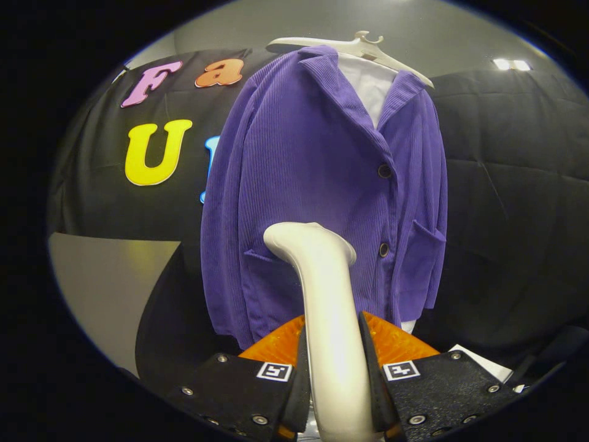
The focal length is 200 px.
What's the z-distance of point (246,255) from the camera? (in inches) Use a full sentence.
From where the picture was taken, point (246,255) is about 8.8 in away.

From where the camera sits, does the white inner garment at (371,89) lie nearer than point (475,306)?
yes

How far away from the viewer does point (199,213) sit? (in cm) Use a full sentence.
Point (199,213) is at a depth of 73.0 cm.

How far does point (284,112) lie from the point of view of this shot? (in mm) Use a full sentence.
Point (284,112) appears at a camera distance of 214 mm.

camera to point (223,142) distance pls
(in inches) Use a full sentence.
Along the camera's viewing axis, point (223,142) is 9.1 in out.

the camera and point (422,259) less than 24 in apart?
yes

